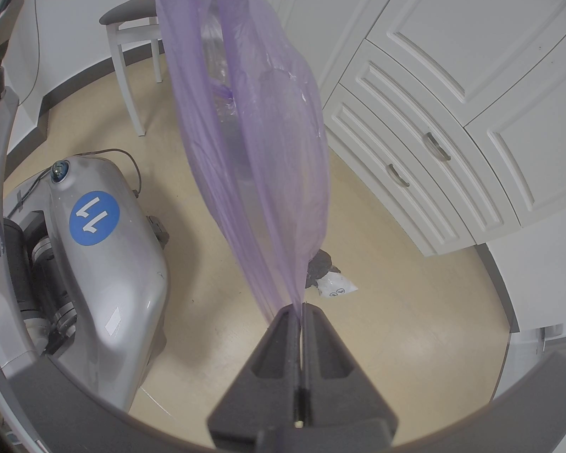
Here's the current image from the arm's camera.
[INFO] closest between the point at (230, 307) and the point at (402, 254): the point at (230, 307)
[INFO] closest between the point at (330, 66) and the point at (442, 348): the point at (330, 66)
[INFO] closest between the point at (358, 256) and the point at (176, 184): the point at (176, 184)
